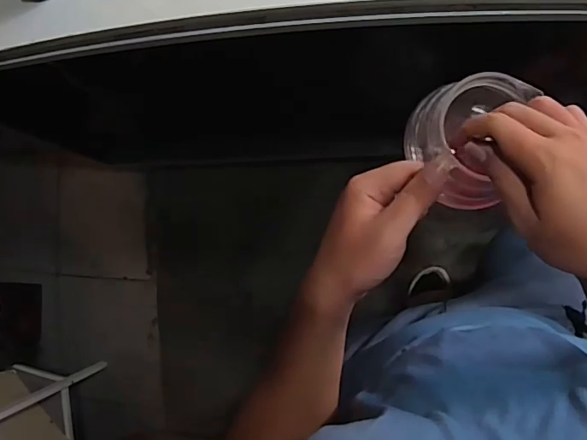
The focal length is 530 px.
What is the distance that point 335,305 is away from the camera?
1.196 feet

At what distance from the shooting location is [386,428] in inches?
11.59

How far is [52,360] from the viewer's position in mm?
1535

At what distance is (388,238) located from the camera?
1.105ft

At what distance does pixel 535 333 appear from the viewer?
376 millimetres

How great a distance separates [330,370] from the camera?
1.310ft

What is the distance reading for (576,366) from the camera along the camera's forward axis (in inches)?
12.17

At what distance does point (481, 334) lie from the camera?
39.6cm

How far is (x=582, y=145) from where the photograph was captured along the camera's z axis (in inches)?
10.56
